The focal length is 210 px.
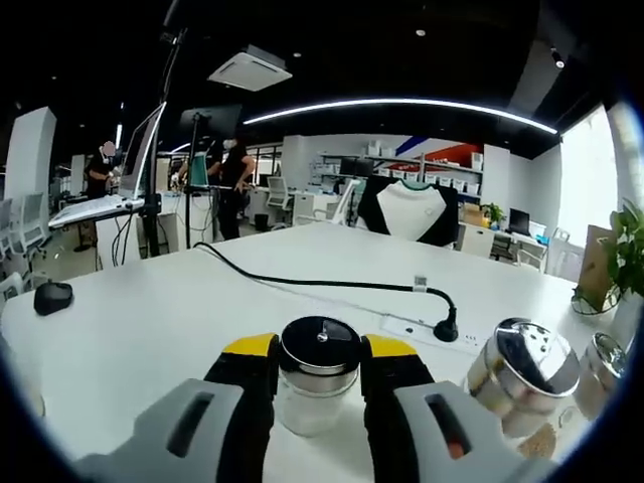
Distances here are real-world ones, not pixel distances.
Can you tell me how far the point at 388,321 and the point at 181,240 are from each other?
6.183 ft

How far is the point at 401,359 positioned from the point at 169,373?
7.78 inches

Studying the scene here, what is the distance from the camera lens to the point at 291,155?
5.543 metres

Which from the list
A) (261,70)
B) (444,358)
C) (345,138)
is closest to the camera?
(444,358)

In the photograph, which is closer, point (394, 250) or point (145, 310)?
point (145, 310)

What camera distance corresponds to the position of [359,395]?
148 mm

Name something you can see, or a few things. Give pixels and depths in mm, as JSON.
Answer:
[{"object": "white power strip", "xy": [423, 330], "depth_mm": 243}, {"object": "white worktop", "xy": [151, 322], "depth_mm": 188}]

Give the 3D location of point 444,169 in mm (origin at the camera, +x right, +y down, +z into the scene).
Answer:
(2814, -1601, 3973)

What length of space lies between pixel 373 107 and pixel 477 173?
2.741m

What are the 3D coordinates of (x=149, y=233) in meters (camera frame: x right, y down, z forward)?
(-0.533, -0.022, 0.511)

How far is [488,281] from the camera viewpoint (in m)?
0.422

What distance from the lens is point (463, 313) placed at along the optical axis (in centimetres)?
28.1

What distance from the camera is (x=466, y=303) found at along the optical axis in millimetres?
314

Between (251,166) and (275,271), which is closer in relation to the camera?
(275,271)

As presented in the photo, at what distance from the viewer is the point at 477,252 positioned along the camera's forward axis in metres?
1.966

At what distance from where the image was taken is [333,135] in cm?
525.7

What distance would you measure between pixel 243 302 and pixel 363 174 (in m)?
3.551

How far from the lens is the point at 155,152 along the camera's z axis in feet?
1.457
